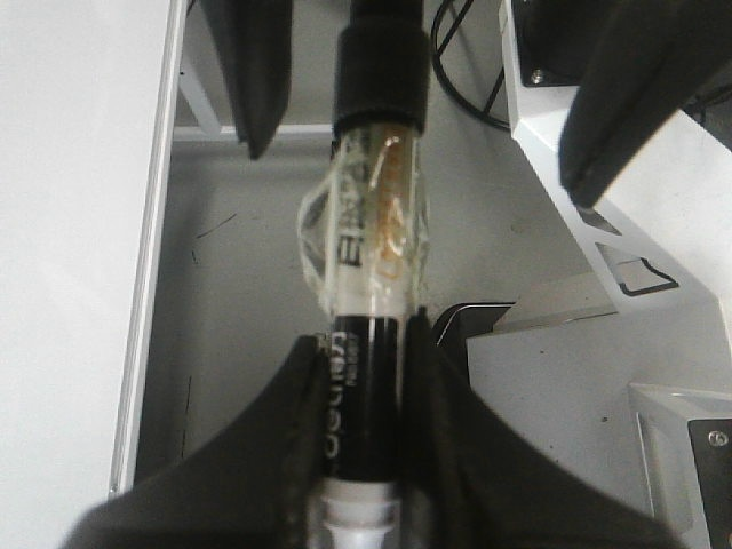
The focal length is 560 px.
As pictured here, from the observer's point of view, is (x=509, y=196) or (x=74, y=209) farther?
(x=509, y=196)

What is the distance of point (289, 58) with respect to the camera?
0.12 meters

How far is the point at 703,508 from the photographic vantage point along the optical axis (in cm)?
30.0

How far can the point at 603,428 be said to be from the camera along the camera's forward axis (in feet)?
1.83

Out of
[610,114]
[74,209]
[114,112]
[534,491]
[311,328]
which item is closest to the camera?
[534,491]

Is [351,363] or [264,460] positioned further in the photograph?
[351,363]

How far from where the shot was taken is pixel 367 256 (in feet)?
0.35

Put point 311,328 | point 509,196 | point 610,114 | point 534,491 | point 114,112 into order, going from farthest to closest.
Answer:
point 509,196 > point 311,328 > point 114,112 > point 610,114 > point 534,491

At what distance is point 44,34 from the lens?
39.0cm

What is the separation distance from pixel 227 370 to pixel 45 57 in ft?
2.54

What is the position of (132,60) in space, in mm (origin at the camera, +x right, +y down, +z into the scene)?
(-190, -153, 456)

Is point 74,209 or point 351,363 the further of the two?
point 74,209

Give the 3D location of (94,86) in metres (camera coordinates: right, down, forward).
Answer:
(-0.202, -0.121, 0.420)

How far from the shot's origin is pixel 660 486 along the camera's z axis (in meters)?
0.47

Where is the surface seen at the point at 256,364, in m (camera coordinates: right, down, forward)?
(-0.211, 0.221, 1.077)

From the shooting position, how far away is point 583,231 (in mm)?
464

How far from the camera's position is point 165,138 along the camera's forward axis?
0.47m

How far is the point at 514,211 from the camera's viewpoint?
3.971 ft

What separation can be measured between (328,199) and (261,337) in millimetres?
1016

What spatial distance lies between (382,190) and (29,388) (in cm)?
32.4

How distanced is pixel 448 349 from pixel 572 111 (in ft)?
2.85

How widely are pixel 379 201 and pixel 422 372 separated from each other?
0.110 ft

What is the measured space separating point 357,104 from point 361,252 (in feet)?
0.10
